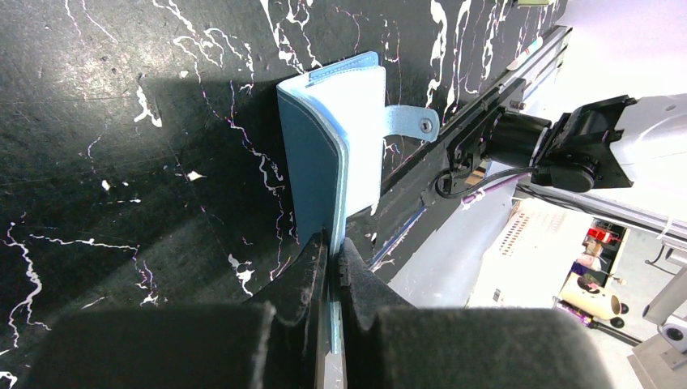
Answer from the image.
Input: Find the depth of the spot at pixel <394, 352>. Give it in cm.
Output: 3.1 cm
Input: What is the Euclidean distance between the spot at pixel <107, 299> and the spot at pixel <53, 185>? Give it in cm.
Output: 5.5 cm
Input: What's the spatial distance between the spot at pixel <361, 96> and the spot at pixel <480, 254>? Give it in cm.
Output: 57.7 cm
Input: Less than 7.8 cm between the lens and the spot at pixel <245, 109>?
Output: no
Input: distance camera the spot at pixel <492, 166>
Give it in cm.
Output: 44.9 cm
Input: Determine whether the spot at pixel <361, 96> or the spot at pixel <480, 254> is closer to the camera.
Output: the spot at pixel <361, 96>
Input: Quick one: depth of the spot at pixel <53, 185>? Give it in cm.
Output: 11.5 cm
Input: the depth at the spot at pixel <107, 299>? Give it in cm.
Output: 14.4 cm
